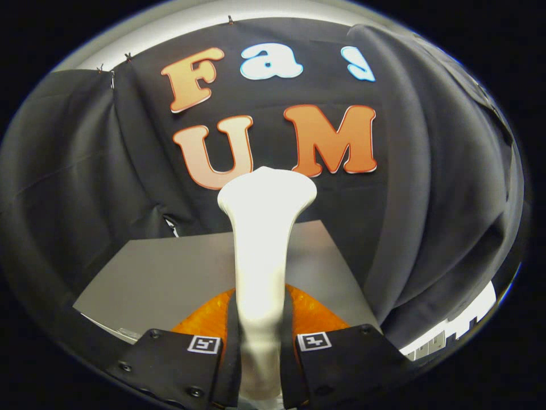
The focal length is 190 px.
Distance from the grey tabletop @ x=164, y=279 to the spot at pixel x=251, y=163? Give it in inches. 23.6 inches
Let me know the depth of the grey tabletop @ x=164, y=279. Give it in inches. 11.0 inches
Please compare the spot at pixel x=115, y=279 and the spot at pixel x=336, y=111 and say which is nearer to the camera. the spot at pixel x=115, y=279
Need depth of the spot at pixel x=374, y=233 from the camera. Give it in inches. 32.7 inches
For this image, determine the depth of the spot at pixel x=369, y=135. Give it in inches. 25.1 inches
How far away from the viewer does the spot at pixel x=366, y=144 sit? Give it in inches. 25.9 inches
